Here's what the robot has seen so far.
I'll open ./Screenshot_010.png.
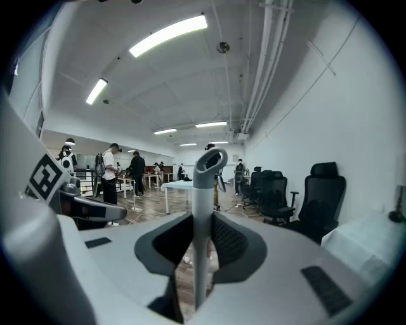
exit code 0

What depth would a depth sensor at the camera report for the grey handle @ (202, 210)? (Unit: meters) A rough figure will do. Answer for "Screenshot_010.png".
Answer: 0.1 m.
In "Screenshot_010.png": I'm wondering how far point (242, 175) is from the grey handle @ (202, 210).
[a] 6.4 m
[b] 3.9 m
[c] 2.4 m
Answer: b
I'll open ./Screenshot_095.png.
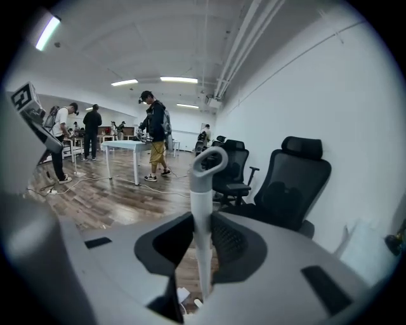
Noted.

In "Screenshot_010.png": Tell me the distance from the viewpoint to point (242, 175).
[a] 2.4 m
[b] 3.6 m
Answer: b
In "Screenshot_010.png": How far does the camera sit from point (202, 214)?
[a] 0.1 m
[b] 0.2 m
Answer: a
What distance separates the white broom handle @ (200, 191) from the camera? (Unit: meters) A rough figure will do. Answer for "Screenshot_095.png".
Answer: 0.1 m.
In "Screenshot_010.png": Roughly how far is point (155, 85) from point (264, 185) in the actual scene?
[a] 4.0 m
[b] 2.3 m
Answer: a
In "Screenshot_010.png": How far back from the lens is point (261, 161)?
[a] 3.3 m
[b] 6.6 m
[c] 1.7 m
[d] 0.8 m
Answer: a
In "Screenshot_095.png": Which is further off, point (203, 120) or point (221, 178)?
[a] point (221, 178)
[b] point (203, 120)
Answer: b
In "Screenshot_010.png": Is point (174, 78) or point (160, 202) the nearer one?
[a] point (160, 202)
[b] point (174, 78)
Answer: b
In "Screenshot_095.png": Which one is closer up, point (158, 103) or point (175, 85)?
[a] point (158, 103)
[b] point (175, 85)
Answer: a
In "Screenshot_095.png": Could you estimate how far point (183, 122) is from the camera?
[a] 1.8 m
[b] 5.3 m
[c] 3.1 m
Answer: b
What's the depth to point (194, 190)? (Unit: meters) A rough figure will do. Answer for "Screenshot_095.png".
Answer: 0.1 m.
